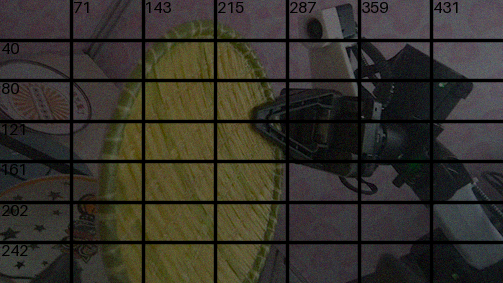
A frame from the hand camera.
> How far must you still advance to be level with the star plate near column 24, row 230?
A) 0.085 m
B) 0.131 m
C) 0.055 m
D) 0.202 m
D)
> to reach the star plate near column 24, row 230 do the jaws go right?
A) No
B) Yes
A)
